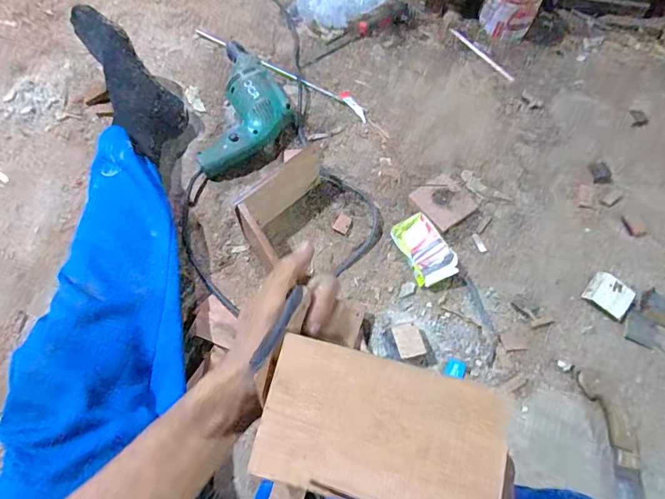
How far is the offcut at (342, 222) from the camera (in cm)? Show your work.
Edge pixels: (348, 215), (338, 233)
True size ≈ 3.0 cm
Size in pixels = √((348 − 338)² + (233 − 215)²) = 21 px
Focal length ≈ 450 px
Distance = focal length × true size ÷ size in pixels = 450 × 3.0 ÷ 21 = 64.3 cm
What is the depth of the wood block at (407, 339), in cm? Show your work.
Edge pixels: (403, 323), (414, 357)
True size ≈ 4.5 cm
Size in pixels = √((414 − 403)² + (357 − 323)²) = 36 px
Distance = focal length × true size ÷ size in pixels = 450 × 4.5 ÷ 36 = 56.2 cm
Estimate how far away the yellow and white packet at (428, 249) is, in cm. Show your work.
Edge pixels: (408, 217), (443, 280)
True size ≈ 10.1 cm
Size in pixels = √((443 − 408)² + (280 − 217)²) = 72 px
Distance = focal length × true size ÷ size in pixels = 450 × 10.1 ÷ 72 = 63.1 cm
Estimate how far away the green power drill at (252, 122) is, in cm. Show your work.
Edge pixels: (243, 47), (208, 179)
True size ≈ 22.3 cm
Size in pixels = √((243 − 208)² + (179 − 47)²) = 137 px
Distance = focal length × true size ÷ size in pixels = 450 × 22.3 ÷ 137 = 73.2 cm
